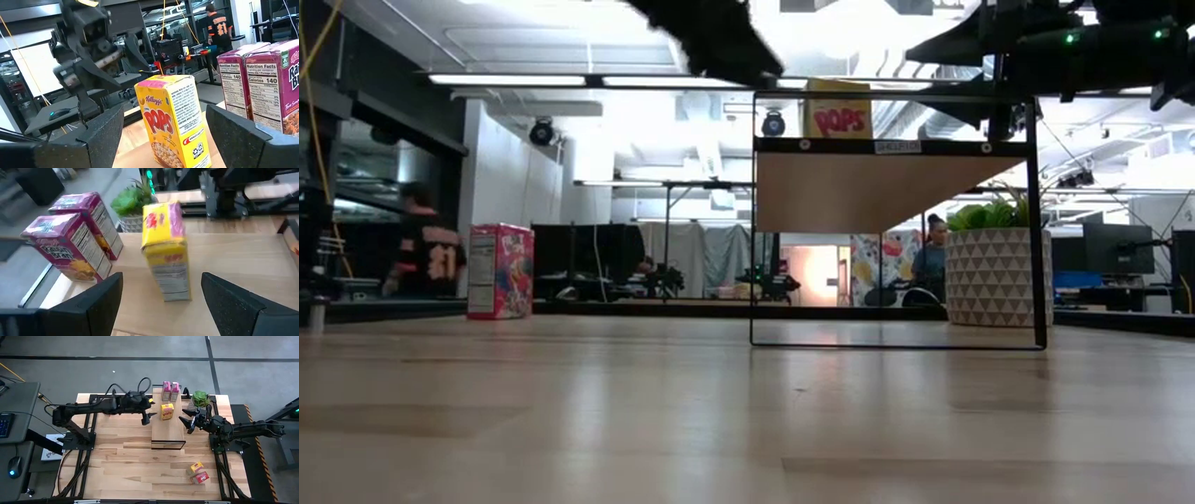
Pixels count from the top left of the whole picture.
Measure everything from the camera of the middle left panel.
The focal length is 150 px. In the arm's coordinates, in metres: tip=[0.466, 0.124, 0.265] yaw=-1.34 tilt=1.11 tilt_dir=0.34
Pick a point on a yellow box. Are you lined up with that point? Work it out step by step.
Yellow box: pixel (166, 252)
Where the gripper would land if lowered vertically: (179, 331)
Gap right in the image ~ 0.004 m
Gap up in the image ~ 0.029 m
Image right, in the arm's axes = (cos(yaw), sin(yaw)) = (cos(-1.34), sin(-1.34)) = (0.229, -0.973)
Image up, in the arm's axes = (-sin(yaw), cos(yaw)) = (0.973, 0.229)
Move = gap right * image right + gap up * image up = 0.004 * (0.229, -0.973) + 0.029 * (0.973, 0.229) = (0.029, 0.003) m
Target = tip + move = (0.466, 0.124) + (0.029, 0.003) = (0.495, 0.127) m
Length of the move = sqrt(0.029**2 + 0.003**2) = 0.029 m
Lined up (within 0.02 m)? 0.029 >= 0.02, so no
